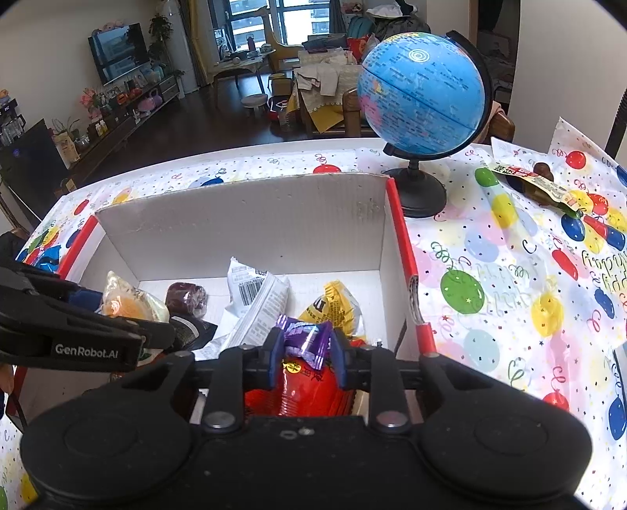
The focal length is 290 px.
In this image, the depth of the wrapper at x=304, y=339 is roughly 15 centimetres.
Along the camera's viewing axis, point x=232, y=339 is 21 centimetres out.
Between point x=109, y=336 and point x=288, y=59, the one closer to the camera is point x=109, y=336.
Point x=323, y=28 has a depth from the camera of 334 centimetres.
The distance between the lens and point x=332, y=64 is 155 centimetres.
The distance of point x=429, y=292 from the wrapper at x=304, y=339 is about 16 centimetres.
